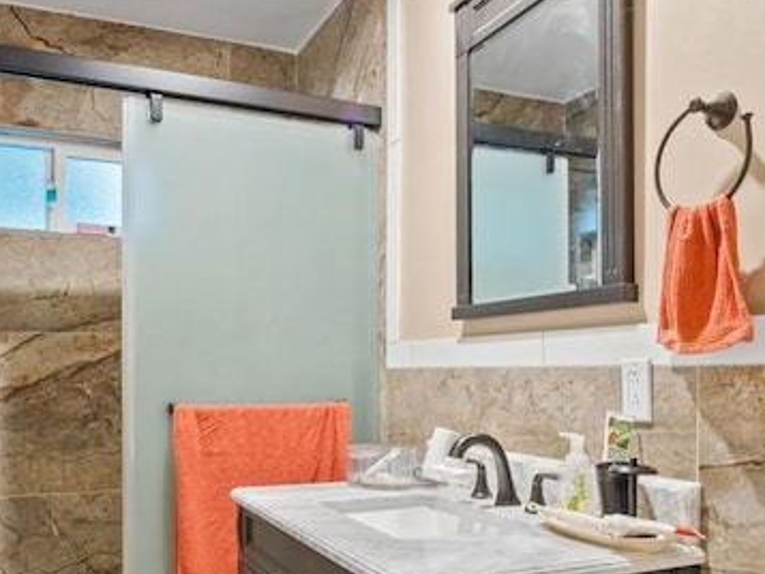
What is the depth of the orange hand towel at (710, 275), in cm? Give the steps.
Edges: (685, 205), (708, 353)
Real span ≈ 23.9 cm
Span in pixels = √((708 - 685)² + (353 - 205)²) = 150 px
Focal length ≈ 720 px
Distance = focal length × real span / span in pixels = 720 × 23.9 / 150 = 114.7 cm
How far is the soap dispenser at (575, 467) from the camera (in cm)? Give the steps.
Edges: (578, 433), (578, 512)
Real span ≈ 15.1 cm
Span in pixels = 512 - 433 = 79 px
Distance = focal length × real span / span in pixels = 720 × 15.1 / 79 = 137.6 cm
